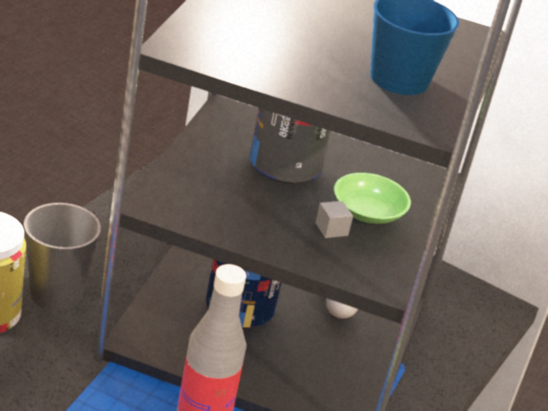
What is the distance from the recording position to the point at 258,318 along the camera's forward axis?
1520 millimetres

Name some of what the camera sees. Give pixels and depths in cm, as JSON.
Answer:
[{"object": "cup", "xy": [58, 265], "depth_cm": 147.1}, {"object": "bowl", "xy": [372, 197], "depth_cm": 144.6}]

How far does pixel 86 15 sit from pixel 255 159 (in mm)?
2248

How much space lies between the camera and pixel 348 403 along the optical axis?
1.45 m

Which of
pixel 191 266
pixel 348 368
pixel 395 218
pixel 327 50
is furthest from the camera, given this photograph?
pixel 191 266

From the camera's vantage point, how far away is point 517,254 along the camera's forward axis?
1.68 meters

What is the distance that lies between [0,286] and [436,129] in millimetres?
540

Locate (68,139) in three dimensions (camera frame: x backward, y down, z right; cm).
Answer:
(-305.5, -15.9, -49.9)

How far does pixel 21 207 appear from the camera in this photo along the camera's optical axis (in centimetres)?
280.4

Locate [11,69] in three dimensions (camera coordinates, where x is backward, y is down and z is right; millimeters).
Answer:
(-3274, -354, -684)

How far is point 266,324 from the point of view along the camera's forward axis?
1.54m

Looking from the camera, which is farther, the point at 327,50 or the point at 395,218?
the point at 395,218

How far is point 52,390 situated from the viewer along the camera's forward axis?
1416mm

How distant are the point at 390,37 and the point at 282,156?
251 mm

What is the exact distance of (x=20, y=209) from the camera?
279.8 centimetres

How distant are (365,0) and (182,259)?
0.42 meters

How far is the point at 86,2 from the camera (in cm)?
364.5
